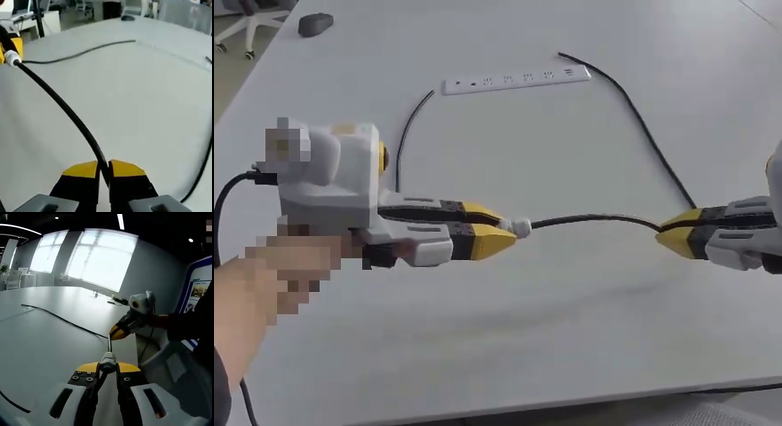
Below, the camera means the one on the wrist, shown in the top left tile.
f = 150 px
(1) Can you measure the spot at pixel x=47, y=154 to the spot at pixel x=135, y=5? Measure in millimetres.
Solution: Around 2874 millimetres
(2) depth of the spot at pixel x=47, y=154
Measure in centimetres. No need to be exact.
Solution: Around 20 centimetres
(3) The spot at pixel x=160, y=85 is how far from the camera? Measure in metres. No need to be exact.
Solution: Around 0.32 metres
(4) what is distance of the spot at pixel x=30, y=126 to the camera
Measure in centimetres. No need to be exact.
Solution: Around 24 centimetres
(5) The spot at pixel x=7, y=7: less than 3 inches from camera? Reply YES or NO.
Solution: NO
